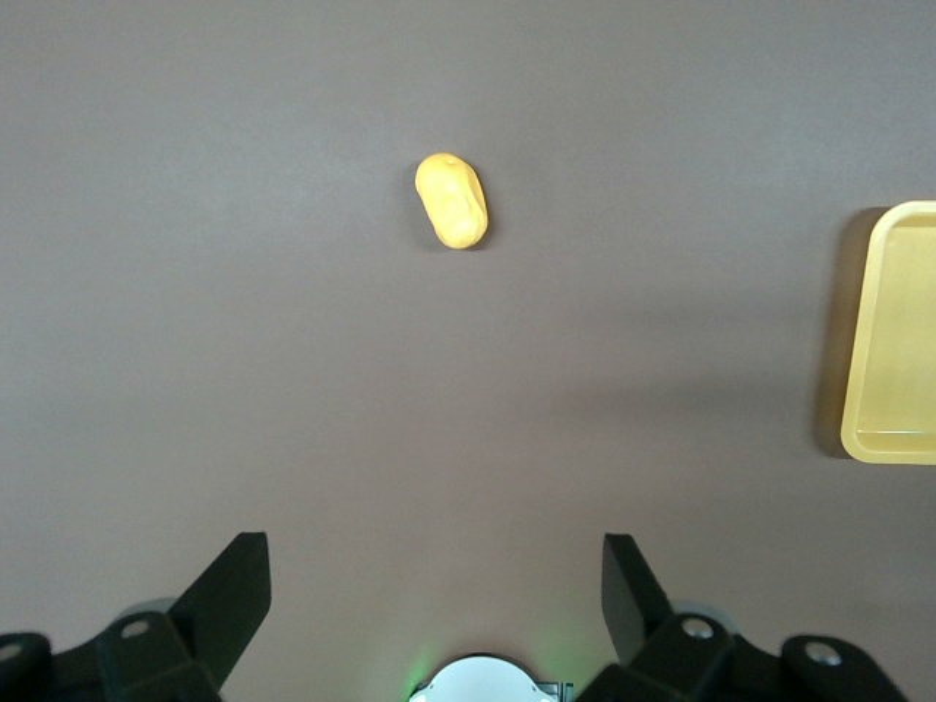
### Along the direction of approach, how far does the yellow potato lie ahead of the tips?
Approx. 36.3 centimetres.

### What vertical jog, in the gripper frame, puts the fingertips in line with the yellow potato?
Up by 18.1 centimetres.

